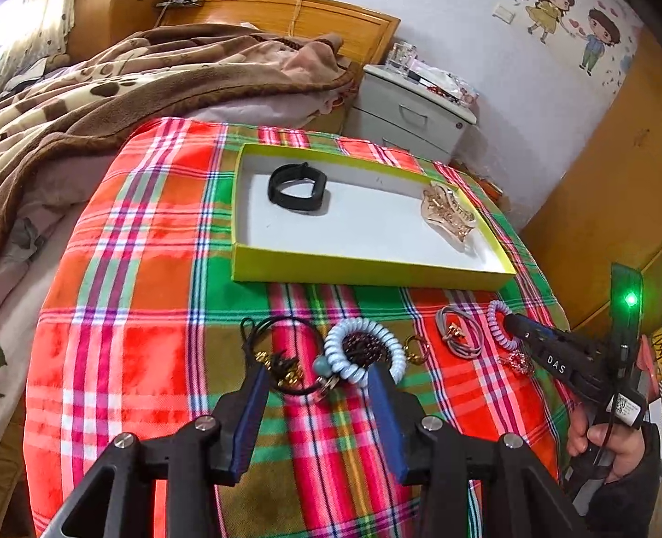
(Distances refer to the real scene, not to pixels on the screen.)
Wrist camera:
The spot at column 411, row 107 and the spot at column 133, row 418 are 99 centimetres apart.
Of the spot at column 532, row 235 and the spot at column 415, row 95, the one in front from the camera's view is the spot at column 415, row 95.
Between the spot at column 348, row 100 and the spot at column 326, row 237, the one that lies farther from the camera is the spot at column 348, row 100.
